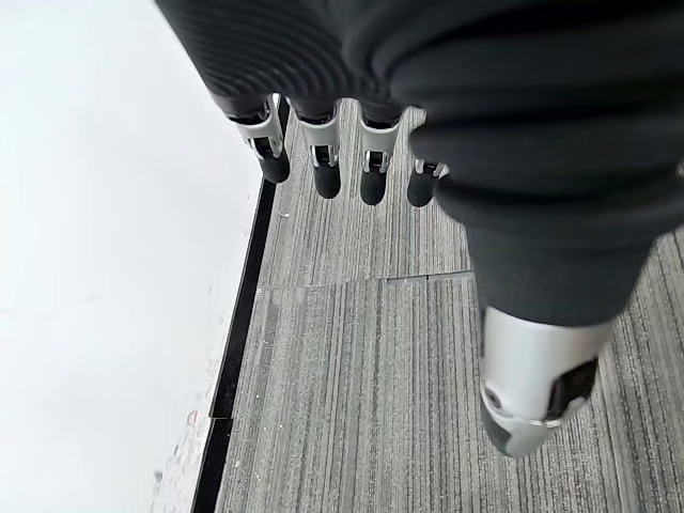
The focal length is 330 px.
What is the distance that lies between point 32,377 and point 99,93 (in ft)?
1.520

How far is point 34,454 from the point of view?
1.441 feet

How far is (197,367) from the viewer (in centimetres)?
66.9

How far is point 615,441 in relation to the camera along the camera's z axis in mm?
416

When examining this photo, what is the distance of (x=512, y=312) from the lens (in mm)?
64

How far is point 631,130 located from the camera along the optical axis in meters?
0.043

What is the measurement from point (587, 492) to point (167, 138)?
0.891 meters

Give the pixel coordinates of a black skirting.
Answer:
[241, 332]

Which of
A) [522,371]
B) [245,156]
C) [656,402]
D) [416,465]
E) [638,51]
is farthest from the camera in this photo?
[245,156]

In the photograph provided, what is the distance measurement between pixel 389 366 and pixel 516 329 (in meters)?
0.545

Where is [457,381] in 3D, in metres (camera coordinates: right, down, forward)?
(0.172, 0.167, 0.527)

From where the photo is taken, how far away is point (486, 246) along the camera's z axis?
61 millimetres

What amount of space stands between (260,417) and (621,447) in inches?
22.89

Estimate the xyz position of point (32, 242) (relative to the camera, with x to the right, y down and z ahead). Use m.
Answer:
(-0.441, -0.046, 0.466)

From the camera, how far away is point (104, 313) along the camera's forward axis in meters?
0.534

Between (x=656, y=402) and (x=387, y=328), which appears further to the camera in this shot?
(x=387, y=328)

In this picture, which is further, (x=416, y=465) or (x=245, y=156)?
(x=245, y=156)

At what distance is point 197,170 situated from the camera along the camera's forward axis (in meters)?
0.725
